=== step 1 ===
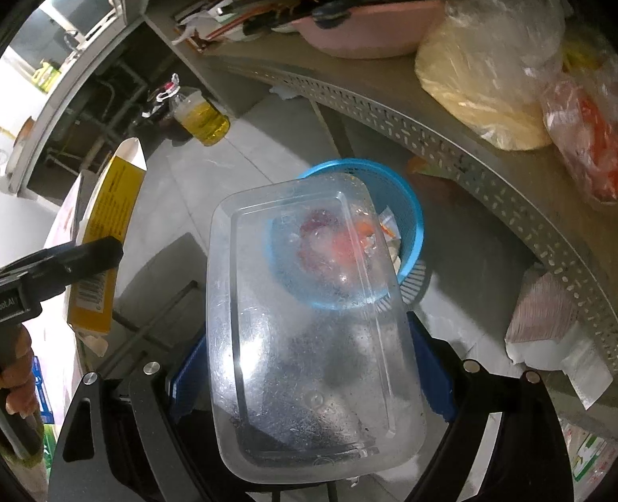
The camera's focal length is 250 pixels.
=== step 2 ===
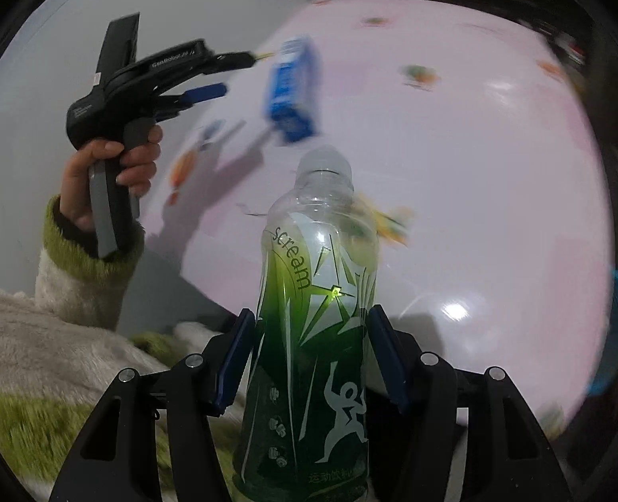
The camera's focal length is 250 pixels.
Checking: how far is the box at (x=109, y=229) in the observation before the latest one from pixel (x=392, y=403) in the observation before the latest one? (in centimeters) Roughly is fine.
The distance separating the box at (x=109, y=229) in the observation before the latest one and pixel (x=392, y=403) in the observation before the latest one is roughly 17 centimeters.
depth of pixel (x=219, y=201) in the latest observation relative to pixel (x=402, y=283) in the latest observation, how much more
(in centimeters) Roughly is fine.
Relative to pixel (x=402, y=283) in the latest observation, pixel (x=219, y=201) in the latest observation is further back by 11 centimeters.
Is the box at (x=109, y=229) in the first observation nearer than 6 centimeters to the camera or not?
No.
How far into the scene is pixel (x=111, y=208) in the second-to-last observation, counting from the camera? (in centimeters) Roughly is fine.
In camera coordinates, pixel (x=111, y=208) in the second-to-last observation has a depth of 12 centimeters.
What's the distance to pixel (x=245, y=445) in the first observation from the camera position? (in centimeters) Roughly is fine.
The distance between the lens and pixel (x=245, y=445) in the first observation is 6 centimeters.
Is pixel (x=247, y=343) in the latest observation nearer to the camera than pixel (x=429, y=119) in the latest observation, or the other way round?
Of pixel (x=429, y=119) in the latest observation and pixel (x=247, y=343) in the latest observation, the lower depth value goes to pixel (x=247, y=343) in the latest observation.
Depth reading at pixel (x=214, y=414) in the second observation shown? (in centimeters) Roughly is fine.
Pixel (x=214, y=414) in the second observation shown has a depth from the camera of 6 centimeters.
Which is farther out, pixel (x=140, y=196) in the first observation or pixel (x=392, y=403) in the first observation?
Of pixel (x=140, y=196) in the first observation and pixel (x=392, y=403) in the first observation, the one with the larger depth is pixel (x=140, y=196) in the first observation.
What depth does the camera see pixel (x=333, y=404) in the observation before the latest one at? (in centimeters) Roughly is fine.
In camera coordinates, pixel (x=333, y=404) in the observation before the latest one has a depth of 7 centimeters.
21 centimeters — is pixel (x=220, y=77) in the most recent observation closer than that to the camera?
No.
